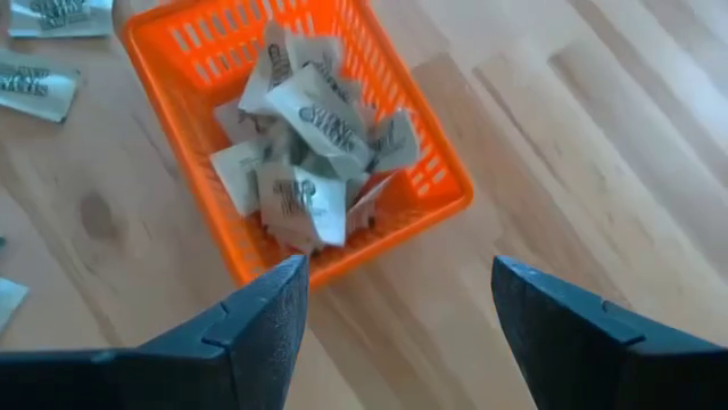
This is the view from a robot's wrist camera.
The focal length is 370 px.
Prompt: Gripper needs to line up with the sweetener packet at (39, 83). Right or left?
[a] left
[b] right
Response: a

Prompt: Look at the sweetener packet: is the orange bin at (193, 40) to its left or its right in the photo?
[a] left
[b] right
Response: b

